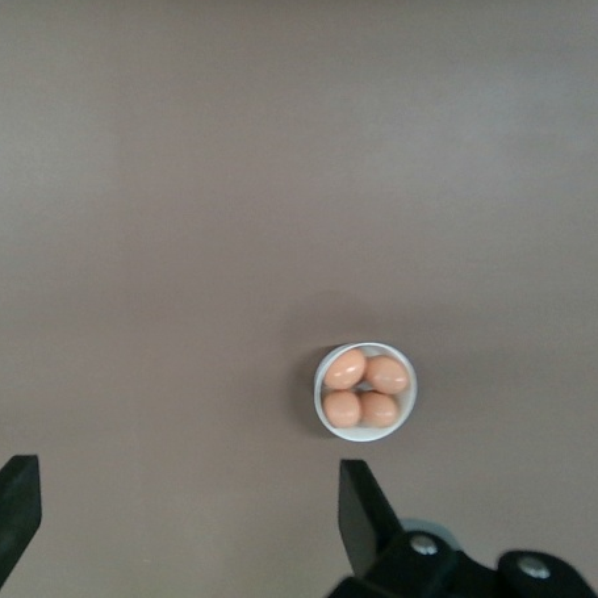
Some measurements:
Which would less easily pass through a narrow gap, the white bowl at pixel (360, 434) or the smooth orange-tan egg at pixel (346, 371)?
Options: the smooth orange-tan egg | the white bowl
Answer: the white bowl
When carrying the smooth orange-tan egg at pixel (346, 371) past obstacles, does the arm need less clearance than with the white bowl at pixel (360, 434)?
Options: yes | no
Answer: yes
